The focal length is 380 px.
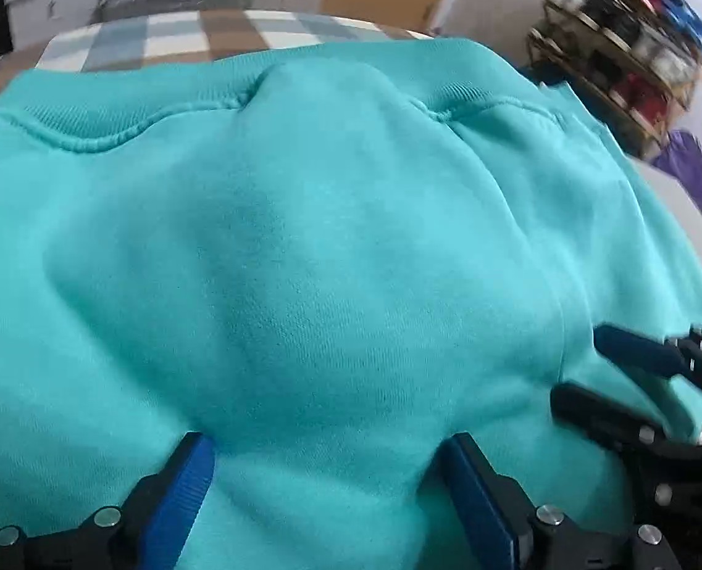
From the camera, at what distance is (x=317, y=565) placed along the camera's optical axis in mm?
85

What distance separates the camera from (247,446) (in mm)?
99

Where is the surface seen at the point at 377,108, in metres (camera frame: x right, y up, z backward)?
(0.012, 0.073, -0.144)

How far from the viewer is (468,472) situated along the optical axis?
91mm

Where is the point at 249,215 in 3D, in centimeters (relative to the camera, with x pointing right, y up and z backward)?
(-2.9, 2.1, -10.7)

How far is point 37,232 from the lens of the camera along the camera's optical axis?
0.101m

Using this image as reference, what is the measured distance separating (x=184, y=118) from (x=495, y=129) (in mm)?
150

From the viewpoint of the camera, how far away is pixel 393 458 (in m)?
0.104

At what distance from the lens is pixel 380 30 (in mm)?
485

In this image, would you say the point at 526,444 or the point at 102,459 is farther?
the point at 526,444

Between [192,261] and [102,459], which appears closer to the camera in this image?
[102,459]

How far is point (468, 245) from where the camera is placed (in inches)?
5.04

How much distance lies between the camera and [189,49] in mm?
295

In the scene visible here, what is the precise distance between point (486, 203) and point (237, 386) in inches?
4.46

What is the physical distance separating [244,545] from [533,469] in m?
0.098

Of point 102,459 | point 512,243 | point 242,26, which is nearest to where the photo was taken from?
point 102,459

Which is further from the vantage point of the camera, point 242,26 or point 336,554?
point 242,26

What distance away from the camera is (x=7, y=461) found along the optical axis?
6.5 centimetres

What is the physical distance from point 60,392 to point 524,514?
0.125 m

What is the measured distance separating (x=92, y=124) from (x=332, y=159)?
0.110 meters

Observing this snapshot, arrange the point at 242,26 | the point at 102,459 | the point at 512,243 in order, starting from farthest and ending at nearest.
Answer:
the point at 242,26 > the point at 512,243 > the point at 102,459

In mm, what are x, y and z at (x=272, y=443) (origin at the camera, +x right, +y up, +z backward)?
(-22, -44, -100)

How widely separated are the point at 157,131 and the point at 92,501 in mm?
135
